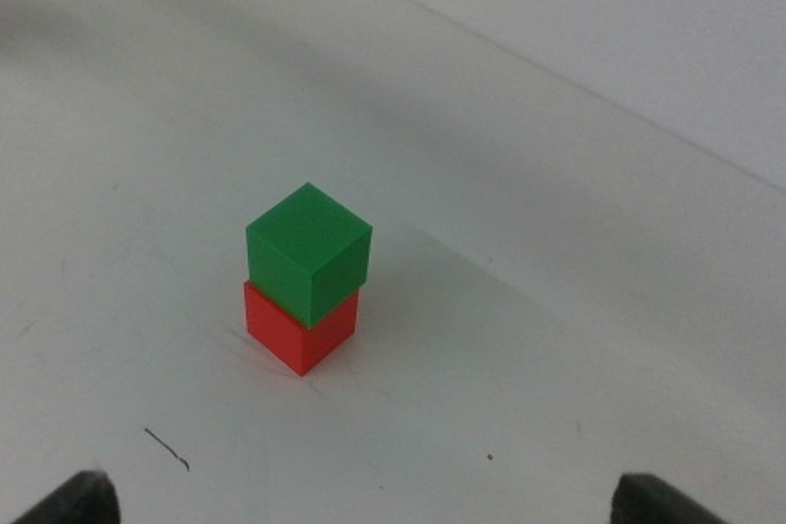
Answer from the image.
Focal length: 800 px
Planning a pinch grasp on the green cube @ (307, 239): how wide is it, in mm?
Probably around 72 mm.

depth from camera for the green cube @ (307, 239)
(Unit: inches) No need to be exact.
It's 17 in away.

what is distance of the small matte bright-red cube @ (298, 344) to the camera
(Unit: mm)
Approximately 484 mm.

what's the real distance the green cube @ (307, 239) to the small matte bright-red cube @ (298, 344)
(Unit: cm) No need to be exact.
My estimate is 8 cm.

